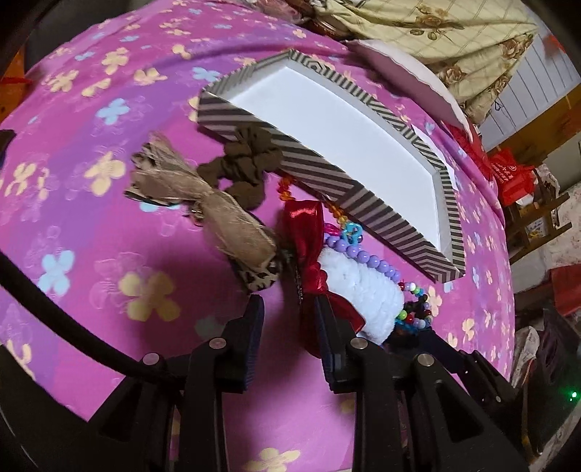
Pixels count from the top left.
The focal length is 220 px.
What's the depth to point (407, 270) (inches)? Roughly is fine. Digits only.
9
I need to know: is point (137, 301) over 3 in from the camera?
Yes.
Of point (353, 106) and point (452, 231), which one is farther from the camera?
point (353, 106)
depth from camera for point (207, 94)
Use inches. Roughly is fine. Digits only.
5
Checking: how far is point (220, 197) from point (113, 206) (inches)? Roughly is fine. Digits only.
3
Report the depth value at point (220, 197). Use inches. Roughly is fine. Digits only.
5
